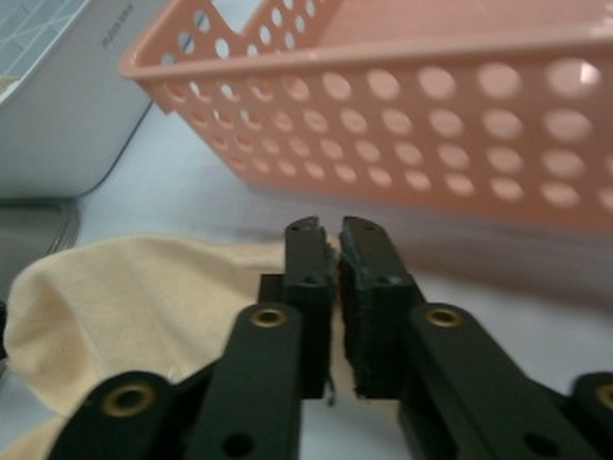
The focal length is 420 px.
Point (518, 123) sits 11 centimeters from the camera.
By my estimate, point (12, 148) is 24 centimeters from the camera.
The extra depth of point (142, 171) over point (558, 275) is 14 centimeters.
Looking through the camera, point (600, 403) is about 5 centimeters away.
Seen from the camera, point (474, 196) lies at a depth of 15 centimeters.
From point (558, 275) to point (518, 123) it is 6 centimeters.
By my estimate, point (550, 150) is 11 centimeters from the camera.
